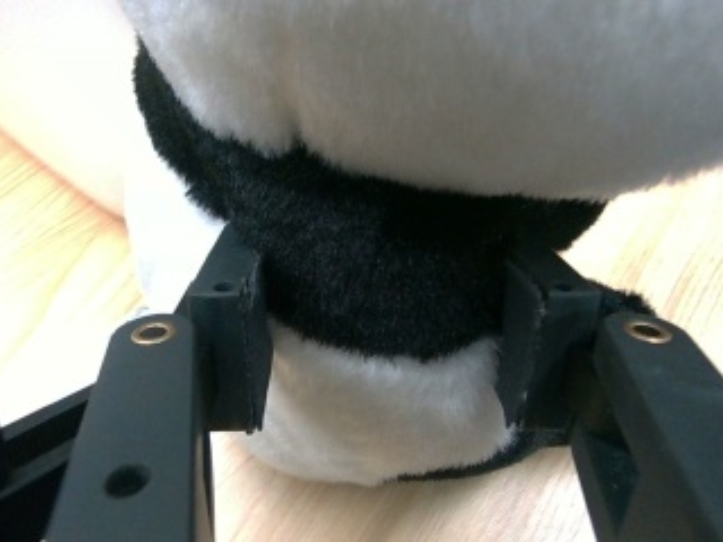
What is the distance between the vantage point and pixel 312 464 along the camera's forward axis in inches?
4.71

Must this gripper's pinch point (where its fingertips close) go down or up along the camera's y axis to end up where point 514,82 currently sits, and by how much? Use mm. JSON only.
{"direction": "up", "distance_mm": 20}

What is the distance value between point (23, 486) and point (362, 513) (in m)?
0.106

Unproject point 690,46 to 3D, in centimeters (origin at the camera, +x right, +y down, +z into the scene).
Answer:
(4.3, -2.9, 6.5)

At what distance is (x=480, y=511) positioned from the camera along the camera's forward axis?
0.145 meters

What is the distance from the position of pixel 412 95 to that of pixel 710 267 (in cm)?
17.8

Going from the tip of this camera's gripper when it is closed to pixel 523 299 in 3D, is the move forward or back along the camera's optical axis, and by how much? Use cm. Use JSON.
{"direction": "back", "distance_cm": 2.0}

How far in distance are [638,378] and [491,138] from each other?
38 mm

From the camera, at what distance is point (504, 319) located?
0.317 feet

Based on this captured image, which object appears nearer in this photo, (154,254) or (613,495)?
(613,495)

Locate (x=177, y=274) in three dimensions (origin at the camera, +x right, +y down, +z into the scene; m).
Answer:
(-0.041, 0.001, 0.107)

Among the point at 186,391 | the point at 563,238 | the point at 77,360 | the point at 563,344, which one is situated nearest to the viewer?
the point at 186,391

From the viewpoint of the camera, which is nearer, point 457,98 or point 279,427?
point 457,98

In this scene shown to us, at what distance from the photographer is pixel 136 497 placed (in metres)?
0.047

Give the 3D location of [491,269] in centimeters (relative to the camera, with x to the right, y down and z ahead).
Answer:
(2.5, 0.0, 9.4)

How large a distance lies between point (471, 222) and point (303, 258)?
0.101 feet

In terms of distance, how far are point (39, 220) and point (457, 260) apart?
221mm

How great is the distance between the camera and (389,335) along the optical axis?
0.093 m

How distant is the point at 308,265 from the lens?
0.089 meters

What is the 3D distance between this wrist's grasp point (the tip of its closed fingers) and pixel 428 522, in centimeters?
8.8

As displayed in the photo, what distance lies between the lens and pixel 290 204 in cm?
8.6

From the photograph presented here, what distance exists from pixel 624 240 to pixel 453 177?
15.6cm

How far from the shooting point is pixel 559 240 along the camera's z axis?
106 millimetres

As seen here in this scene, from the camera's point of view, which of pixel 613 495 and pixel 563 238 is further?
pixel 563 238

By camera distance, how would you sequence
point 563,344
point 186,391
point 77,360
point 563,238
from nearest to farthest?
point 186,391, point 563,344, point 563,238, point 77,360

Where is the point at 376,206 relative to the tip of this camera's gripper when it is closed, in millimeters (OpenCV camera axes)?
(2, -6, -24)

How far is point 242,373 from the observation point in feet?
0.262
